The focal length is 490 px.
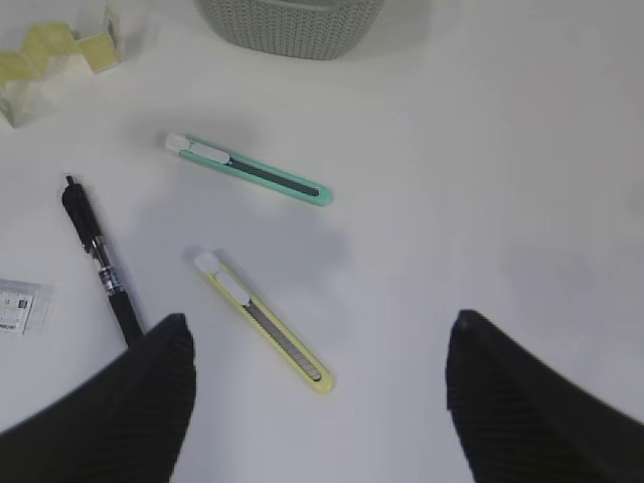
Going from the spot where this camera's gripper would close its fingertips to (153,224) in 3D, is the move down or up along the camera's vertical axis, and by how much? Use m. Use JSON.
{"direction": "up", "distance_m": 0.024}

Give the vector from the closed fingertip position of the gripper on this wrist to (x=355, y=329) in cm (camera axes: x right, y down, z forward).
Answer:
(2.4, 5.1, 23.0)

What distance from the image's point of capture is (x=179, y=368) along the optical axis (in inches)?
4.13

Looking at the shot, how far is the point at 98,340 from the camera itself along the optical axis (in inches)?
12.98

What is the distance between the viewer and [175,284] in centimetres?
34.6

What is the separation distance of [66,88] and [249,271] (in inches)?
7.84

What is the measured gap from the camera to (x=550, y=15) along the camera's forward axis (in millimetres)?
451

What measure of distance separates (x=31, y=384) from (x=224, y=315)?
12.7 cm

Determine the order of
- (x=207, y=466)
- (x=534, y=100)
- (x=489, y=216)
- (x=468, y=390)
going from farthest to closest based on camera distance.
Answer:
(x=534, y=100), (x=489, y=216), (x=207, y=466), (x=468, y=390)

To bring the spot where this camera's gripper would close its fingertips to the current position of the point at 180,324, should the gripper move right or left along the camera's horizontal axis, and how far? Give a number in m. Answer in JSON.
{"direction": "left", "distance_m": 0.031}

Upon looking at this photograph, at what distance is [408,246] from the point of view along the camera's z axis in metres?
0.37

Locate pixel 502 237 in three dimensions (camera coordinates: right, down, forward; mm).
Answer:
(138, 12, 384)

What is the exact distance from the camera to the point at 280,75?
15.87 inches

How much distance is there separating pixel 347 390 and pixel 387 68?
0.26 m

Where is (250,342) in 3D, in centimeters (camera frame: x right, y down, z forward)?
(-5.1, 8.3, 34.0)

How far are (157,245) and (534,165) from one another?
302 mm

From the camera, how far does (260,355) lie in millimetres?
338

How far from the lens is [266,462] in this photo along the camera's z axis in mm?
320

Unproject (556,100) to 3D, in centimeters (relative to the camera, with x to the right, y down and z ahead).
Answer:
(19.9, -10.5, 42.6)

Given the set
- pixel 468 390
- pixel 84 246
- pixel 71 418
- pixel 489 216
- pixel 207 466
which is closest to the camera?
pixel 71 418

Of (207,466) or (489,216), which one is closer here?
(207,466)

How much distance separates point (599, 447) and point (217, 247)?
1.023 feet

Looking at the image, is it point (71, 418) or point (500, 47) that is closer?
point (71, 418)

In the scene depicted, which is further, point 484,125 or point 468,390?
point 484,125

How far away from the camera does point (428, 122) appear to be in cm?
40.6

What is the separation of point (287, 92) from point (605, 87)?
27.8 cm

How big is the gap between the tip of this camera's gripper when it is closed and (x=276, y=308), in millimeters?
233
